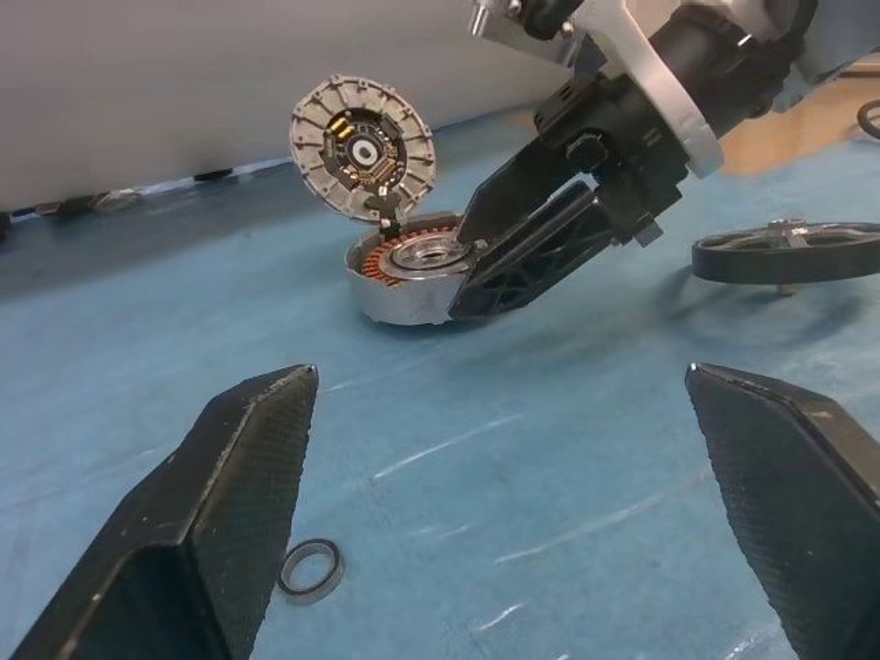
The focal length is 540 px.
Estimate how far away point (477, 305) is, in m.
0.235
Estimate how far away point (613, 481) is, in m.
0.177
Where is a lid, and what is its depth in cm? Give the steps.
Location: (362, 145)
Opposite edges: (308, 95), (417, 204)
Span in the image = sqrt((417 - 308)^2 + (204 - 95)^2) = 154 px
True span ≈ 8.8 cm
Depth = focal length * true span / span in the image = 540 * 8.8 / 154 = 30.9 cm
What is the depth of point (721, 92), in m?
0.197
